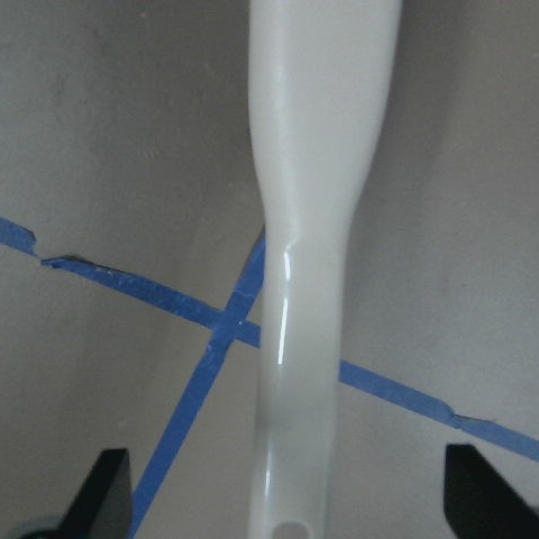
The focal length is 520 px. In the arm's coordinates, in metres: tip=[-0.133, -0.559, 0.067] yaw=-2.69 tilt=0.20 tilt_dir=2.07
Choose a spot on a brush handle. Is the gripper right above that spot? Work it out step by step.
Brush handle: pixel (319, 53)
Spot straight below the gripper: (284, 452)
Error right in the picture ≈ 0.010 m
Error up in the picture ≈ 0.117 m
Picture right, in the arm's axes = (cos(yaw), sin(yaw)) = (cos(-2.69), sin(-2.69)) = (-0.900, -0.436)
Picture up, in the arm's axes = (-sin(yaw), cos(yaw)) = (0.436, -0.900)
Move = error right × picture right + error up × picture up = 0.010 × (-0.900, -0.436) + 0.117 × (0.436, -0.900) = (0.042, -0.110) m
Goal = tip + move = (-0.133, -0.559) + (0.042, -0.110) = (-0.091, -0.669) m
Length of the move = √(0.042² + (-0.110)²) = 0.118 m
Lined up (within 0.02 m)? 0.118 ≥ 0.02, so no
